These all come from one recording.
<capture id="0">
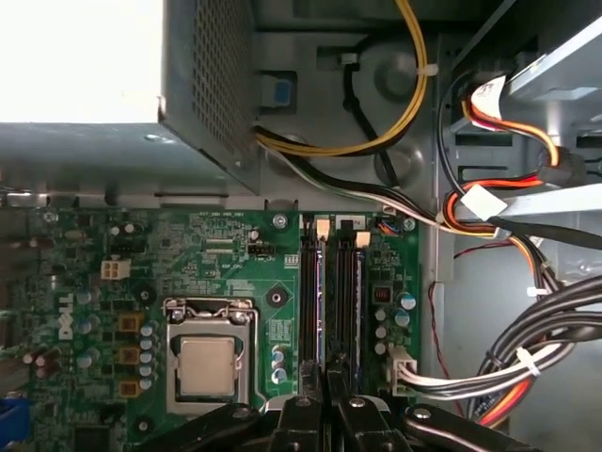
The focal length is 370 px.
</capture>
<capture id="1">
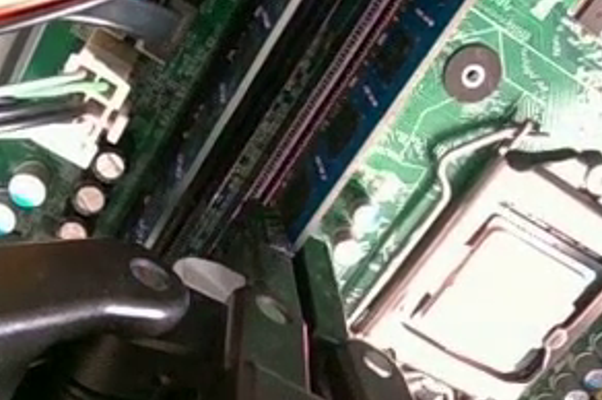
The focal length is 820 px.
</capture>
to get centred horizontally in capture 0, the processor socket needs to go right.
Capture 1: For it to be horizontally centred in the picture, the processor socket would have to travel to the left.
